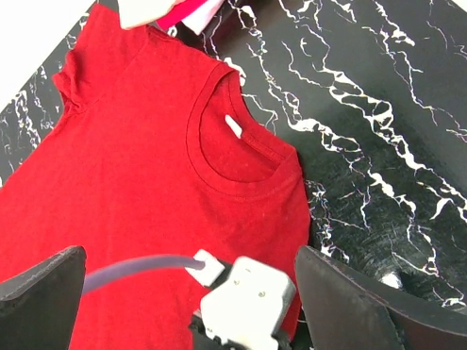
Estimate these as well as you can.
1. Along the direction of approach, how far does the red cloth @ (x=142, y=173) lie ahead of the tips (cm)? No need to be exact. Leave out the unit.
30
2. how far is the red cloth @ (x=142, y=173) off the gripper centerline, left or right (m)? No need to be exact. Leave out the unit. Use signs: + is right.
-0.07
